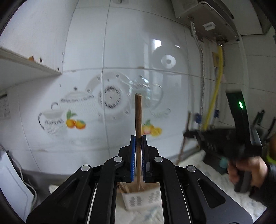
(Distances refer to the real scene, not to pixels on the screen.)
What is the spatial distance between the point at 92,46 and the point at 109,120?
0.753 feet

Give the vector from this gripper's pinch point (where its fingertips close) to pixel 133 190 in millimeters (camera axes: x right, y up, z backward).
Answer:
(-15, -187, -106)

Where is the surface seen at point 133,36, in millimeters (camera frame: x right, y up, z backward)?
(-17, 244, -281)

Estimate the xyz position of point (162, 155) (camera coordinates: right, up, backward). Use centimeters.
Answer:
(9.9, -18.5, -41.7)

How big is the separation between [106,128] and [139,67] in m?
0.212

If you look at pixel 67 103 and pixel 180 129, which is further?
pixel 180 129

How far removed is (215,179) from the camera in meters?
0.338

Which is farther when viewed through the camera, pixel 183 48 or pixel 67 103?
pixel 183 48

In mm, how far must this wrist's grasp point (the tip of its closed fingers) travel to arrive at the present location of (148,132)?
242

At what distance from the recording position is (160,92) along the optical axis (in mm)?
353

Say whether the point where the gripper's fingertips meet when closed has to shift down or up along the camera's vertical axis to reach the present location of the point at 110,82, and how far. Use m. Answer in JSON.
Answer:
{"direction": "up", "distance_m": 0.119}

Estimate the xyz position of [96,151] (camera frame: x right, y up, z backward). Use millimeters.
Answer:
(-139, -133, -315)

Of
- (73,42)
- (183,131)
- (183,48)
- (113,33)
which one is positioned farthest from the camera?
(183,131)

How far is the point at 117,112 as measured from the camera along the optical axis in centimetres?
31.5

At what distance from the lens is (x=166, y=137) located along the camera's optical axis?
0.402 metres

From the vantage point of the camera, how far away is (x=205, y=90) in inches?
17.35

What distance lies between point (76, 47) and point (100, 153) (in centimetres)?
34.8

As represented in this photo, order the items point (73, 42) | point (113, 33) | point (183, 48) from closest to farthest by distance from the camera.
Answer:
point (73, 42) → point (113, 33) → point (183, 48)

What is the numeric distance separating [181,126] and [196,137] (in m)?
0.246

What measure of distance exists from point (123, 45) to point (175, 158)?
497 mm

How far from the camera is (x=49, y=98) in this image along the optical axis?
0.753ft

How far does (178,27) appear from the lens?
32.7 cm

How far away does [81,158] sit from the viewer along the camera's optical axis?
0.978 feet

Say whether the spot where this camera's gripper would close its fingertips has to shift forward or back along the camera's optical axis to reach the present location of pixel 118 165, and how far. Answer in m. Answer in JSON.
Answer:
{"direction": "back", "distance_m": 0.057}

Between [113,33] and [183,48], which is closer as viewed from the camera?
[113,33]

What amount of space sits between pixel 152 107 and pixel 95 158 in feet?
0.865

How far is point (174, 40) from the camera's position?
33.3 centimetres
